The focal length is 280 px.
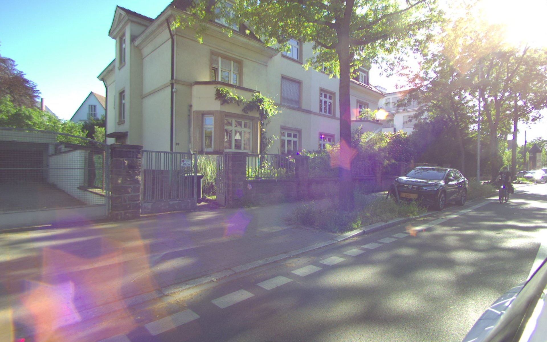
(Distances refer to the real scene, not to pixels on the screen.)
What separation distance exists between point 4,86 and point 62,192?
34123mm

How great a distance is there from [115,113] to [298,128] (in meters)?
11.8

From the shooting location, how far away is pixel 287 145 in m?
18.5

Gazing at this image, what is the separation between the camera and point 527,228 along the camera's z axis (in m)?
7.33

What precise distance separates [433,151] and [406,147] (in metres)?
6.08

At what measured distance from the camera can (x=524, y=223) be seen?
7.87 metres

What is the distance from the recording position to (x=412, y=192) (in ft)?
35.4

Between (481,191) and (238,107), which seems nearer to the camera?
(238,107)

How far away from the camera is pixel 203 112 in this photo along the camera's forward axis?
13432 mm

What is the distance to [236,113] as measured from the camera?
13961mm

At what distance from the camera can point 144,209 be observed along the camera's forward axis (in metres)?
7.48

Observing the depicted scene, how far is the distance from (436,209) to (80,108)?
60.9 m

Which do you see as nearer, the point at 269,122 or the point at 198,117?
the point at 198,117

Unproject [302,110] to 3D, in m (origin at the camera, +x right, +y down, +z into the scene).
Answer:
(2.22, -3.76, 19.23)

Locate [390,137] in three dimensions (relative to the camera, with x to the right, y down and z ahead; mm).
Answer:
(10378, -2496, 24270)

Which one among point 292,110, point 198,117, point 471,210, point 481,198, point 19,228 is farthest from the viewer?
point 292,110

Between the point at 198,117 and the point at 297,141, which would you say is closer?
the point at 198,117

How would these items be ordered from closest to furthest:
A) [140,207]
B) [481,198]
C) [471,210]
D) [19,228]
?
[19,228] < [140,207] < [471,210] < [481,198]

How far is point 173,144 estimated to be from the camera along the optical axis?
13.2 meters

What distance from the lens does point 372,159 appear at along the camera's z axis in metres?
16.5

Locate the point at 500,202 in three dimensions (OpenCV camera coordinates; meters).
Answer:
(10.70, 1.54, 13.12)

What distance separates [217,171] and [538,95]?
36607mm

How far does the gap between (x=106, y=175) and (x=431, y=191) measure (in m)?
10.5
